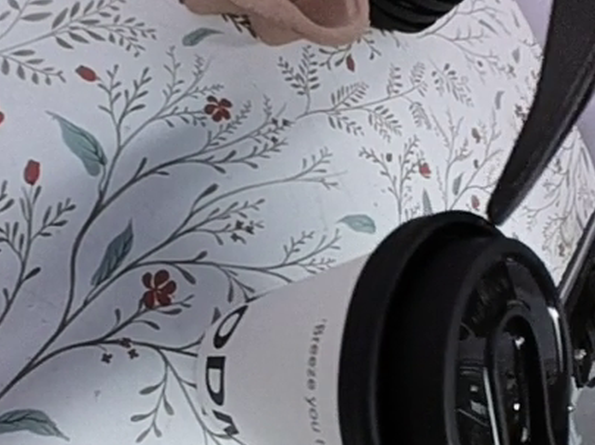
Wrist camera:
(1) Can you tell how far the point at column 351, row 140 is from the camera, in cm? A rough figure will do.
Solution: ~27 cm
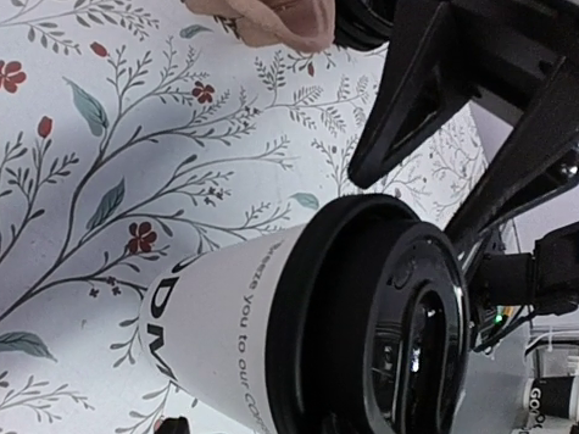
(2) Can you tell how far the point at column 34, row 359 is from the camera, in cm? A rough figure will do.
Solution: ~14 cm
